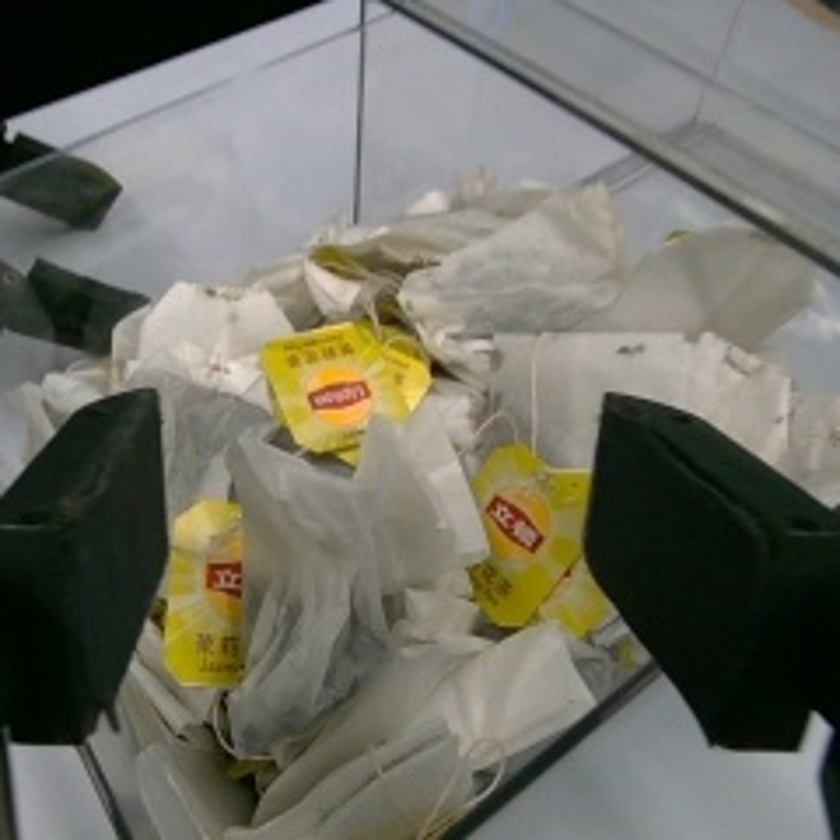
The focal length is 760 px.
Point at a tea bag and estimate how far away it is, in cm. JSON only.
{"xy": [313, 586], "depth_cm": 12.0}
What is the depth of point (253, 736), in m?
0.115
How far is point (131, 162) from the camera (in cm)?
17.1
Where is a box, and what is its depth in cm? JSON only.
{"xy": [743, 117], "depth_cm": 30.7}
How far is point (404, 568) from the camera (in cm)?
13.6
